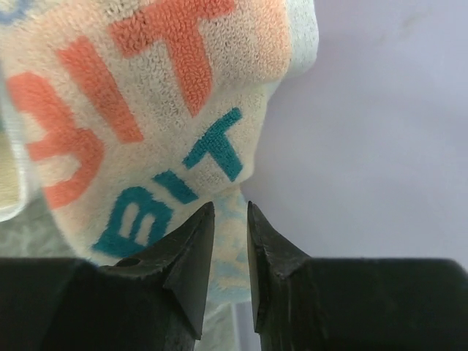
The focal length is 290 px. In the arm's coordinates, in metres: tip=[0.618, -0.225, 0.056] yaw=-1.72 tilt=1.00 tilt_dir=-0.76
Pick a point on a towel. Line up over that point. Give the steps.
Towel: pixel (140, 96)
Where the gripper would land: (219, 206)
Error right in the image ≈ -0.050 m
Error up in the image ≈ 0.051 m
Image right, in the arm's axes = (cos(yaw), sin(yaw)) = (cos(-1.72), sin(-1.72)) = (-0.149, -0.989)
Image up, in the arm's axes = (-sin(yaw), cos(yaw)) = (0.989, -0.149)
Move = error right × image right + error up × image up = -0.050 × (-0.149, -0.989) + 0.051 × (0.989, -0.149) = (0.058, 0.042) m
New position = tip + move = (0.618, -0.225) + (0.058, 0.042) = (0.676, -0.183) m
Length of the move = √(0.058² + 0.042²) = 0.072 m
Lined up before the move (within 0.02 m)? 0.072 ≥ 0.02, so no
